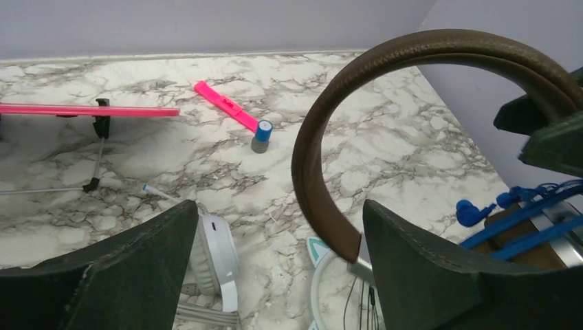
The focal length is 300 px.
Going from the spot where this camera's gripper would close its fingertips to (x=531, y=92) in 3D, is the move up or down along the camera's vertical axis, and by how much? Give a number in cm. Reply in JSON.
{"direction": "up", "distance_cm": 5.2}

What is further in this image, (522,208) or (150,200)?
(150,200)

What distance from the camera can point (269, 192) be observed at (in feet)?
1.724

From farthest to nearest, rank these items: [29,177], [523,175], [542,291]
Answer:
1. [523,175]
2. [29,177]
3. [542,291]

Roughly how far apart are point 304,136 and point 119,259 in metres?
0.097

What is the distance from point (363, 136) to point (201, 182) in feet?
1.183

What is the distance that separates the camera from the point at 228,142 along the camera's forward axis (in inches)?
21.99

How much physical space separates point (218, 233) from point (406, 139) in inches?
19.70

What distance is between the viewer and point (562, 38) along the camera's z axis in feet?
1.932

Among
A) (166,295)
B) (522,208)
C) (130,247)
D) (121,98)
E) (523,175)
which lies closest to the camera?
(130,247)

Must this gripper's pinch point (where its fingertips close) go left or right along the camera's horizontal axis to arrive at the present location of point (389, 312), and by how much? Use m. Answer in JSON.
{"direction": "right", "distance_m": 0.042}

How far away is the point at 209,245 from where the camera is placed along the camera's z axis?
1.160 ft

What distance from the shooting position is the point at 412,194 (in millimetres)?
609

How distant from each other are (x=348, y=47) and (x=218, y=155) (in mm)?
516

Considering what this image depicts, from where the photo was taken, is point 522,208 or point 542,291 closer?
point 542,291

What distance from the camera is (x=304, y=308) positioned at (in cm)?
43.9

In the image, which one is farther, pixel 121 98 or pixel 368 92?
pixel 368 92

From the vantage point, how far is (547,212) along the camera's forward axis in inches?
6.64

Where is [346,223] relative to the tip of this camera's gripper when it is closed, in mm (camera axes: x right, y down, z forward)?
(40, 17, 41)

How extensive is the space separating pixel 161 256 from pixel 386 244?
82 mm

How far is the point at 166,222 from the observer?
0.110 m

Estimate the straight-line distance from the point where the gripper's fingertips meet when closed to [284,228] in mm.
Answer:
358

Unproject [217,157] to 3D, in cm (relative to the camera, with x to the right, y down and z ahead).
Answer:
(-13.8, -2.1, 53.5)

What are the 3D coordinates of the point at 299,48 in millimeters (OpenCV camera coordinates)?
(13, -310, 766)

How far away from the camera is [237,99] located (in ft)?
2.039

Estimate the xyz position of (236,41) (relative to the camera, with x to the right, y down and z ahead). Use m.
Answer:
(-0.133, -0.293, 0.683)

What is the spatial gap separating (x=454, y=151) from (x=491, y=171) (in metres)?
0.102
